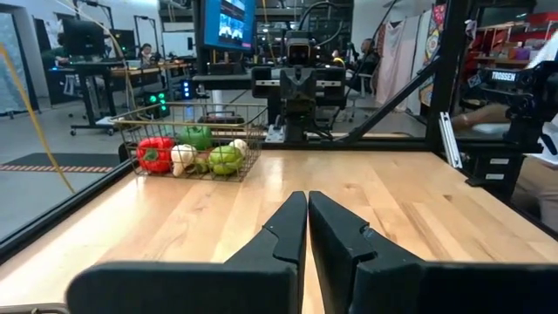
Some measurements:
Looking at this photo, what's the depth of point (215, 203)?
48.7 centimeters

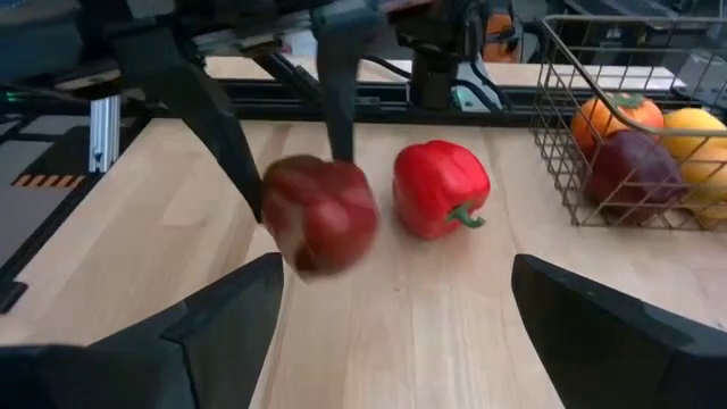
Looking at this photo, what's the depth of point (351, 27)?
15.2 centimeters

